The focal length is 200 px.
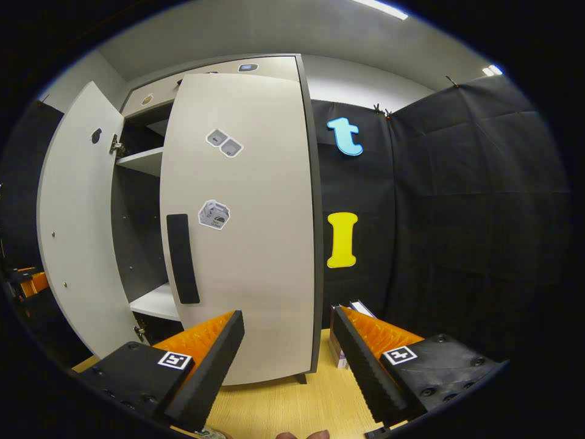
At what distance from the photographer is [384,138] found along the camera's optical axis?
3.701ft

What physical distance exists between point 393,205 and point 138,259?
4.251ft

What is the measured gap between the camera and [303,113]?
0.343 meters

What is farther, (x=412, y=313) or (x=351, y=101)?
(x=351, y=101)

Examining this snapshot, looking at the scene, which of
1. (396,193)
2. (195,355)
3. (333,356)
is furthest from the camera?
(396,193)

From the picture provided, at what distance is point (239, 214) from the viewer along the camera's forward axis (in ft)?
1.043

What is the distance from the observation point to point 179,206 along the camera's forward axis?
28.7 centimetres

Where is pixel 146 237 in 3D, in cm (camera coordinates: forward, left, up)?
(49.8, 46.5, -6.3)

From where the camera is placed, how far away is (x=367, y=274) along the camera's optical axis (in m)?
1.077

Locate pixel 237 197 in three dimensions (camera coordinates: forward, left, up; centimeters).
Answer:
(31.6, 9.2, 4.1)

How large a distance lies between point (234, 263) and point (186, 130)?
0.945ft

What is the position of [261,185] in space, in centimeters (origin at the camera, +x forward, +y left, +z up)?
(32.6, 5.2, 6.5)

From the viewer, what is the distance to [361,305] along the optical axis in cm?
57.9

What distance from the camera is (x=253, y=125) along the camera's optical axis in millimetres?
320

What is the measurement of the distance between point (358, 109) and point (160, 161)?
129.4 centimetres

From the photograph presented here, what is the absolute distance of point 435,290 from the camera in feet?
2.483

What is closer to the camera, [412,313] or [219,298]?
[219,298]

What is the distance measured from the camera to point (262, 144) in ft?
1.064

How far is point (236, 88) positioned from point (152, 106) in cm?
24.3

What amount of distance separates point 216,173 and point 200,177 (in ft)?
0.097

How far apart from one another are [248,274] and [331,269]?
812 mm

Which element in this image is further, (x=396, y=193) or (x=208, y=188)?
(x=396, y=193)

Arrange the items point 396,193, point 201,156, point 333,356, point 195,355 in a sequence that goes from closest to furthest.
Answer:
point 195,355 → point 201,156 → point 333,356 → point 396,193
